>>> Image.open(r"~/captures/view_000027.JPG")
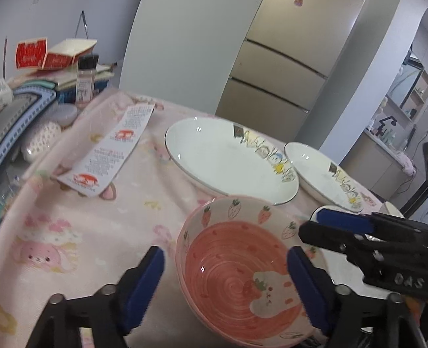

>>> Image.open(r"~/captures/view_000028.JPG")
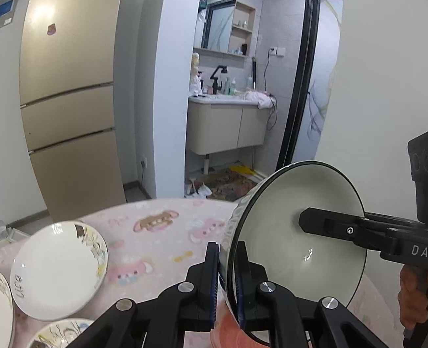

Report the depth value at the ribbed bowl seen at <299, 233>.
14.8 cm.
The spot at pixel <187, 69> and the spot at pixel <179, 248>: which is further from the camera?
The spot at pixel <187, 69>.
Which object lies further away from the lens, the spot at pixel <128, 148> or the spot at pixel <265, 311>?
The spot at pixel <128, 148>.
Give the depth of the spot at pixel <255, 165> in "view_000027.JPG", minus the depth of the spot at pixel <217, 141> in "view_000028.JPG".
-124.0 cm.
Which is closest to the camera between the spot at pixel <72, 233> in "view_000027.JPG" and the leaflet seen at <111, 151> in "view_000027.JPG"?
The spot at pixel <72, 233> in "view_000027.JPG".
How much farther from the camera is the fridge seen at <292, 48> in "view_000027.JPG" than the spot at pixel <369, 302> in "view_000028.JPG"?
68.1 cm.
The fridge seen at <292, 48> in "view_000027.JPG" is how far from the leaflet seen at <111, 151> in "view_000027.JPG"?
108.8 cm.
